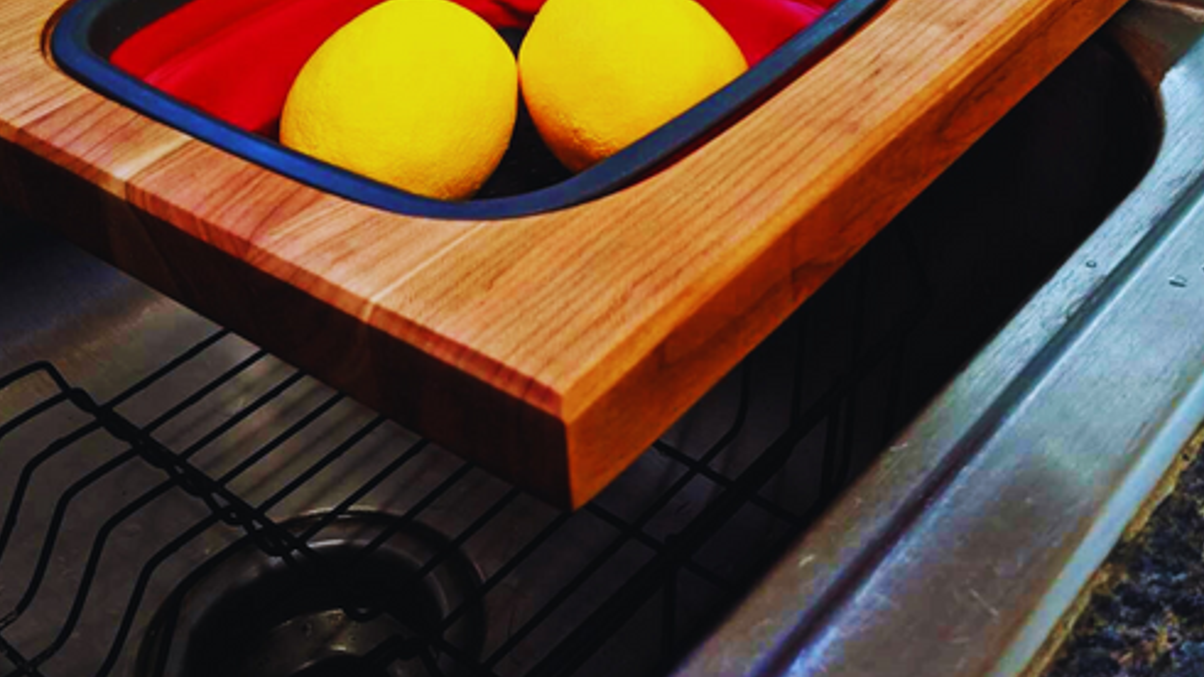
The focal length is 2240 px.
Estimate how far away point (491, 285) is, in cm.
68.4
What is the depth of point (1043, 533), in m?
0.687
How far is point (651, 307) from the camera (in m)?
0.675
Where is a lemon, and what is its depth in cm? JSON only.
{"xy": [408, 99], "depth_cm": 77.3}
